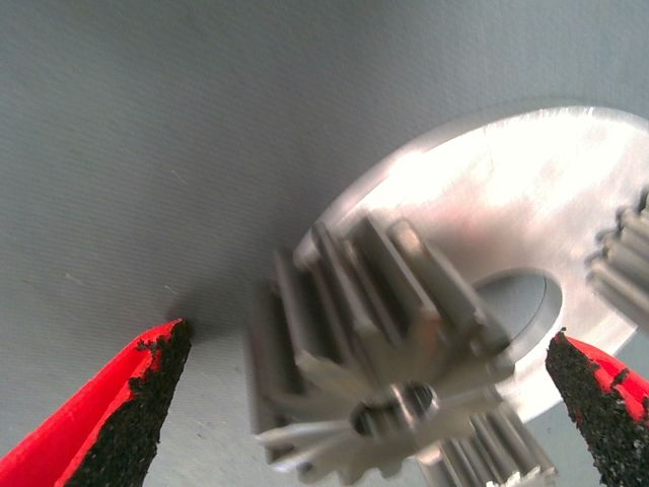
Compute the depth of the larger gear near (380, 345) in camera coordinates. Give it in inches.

Estimated at 2.4 in.

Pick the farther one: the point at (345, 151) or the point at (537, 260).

The farther one is the point at (537, 260).

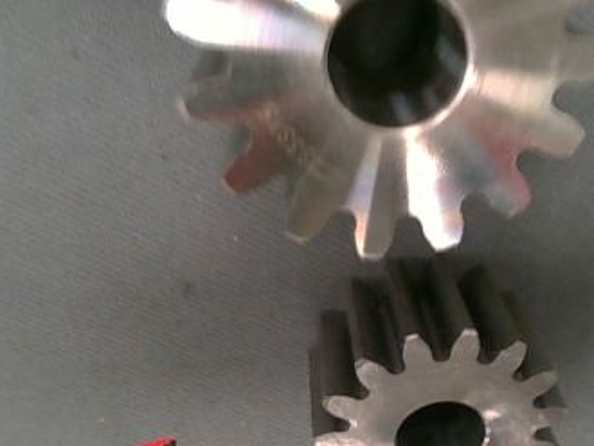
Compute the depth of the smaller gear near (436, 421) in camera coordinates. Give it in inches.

Estimated at 4.8 in.

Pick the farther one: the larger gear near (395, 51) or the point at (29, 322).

The farther one is the point at (29, 322).

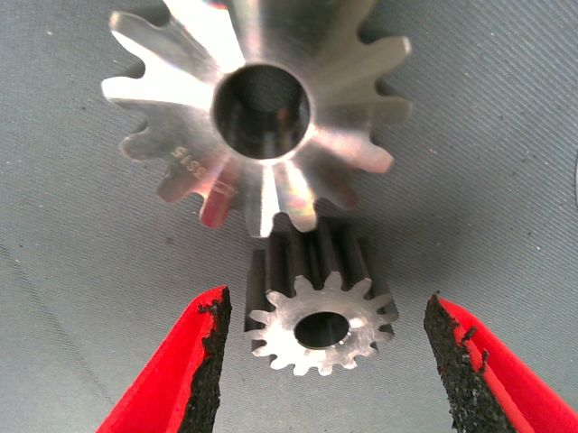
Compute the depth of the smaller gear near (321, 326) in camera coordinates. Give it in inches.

Estimated at 4.1 in.

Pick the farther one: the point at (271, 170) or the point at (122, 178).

The farther one is the point at (122, 178).

